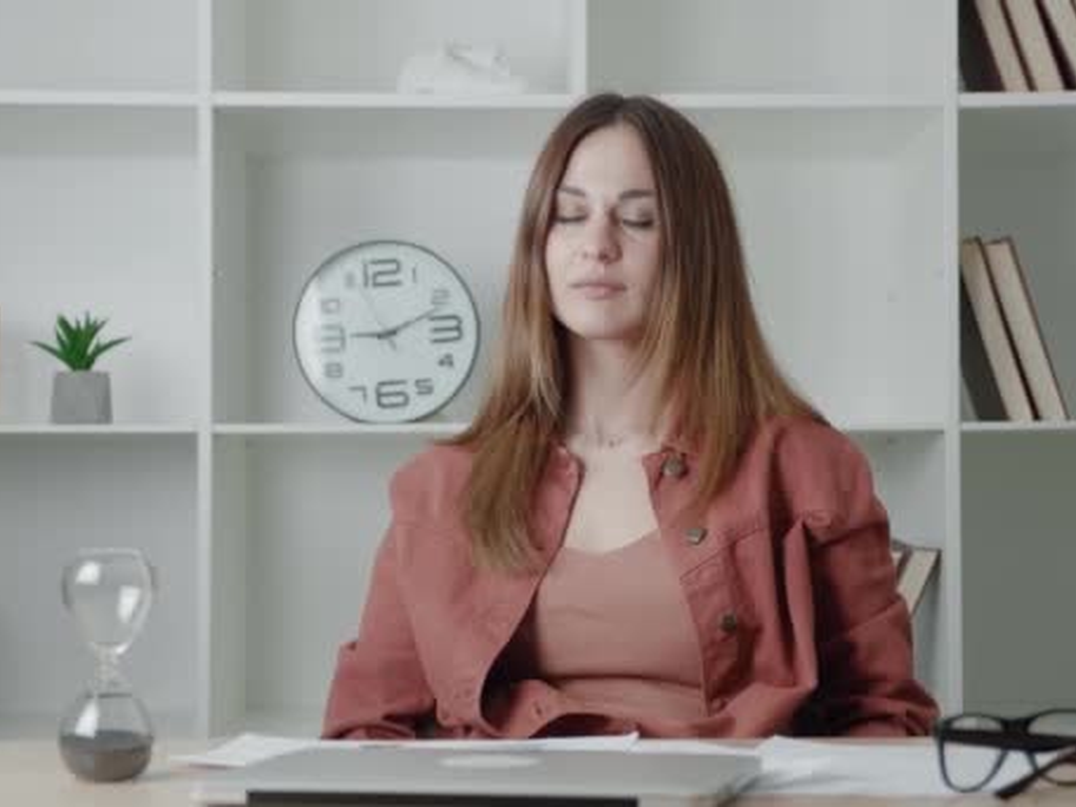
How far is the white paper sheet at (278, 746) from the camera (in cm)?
129.0
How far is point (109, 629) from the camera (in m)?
1.180
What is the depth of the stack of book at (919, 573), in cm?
259.2
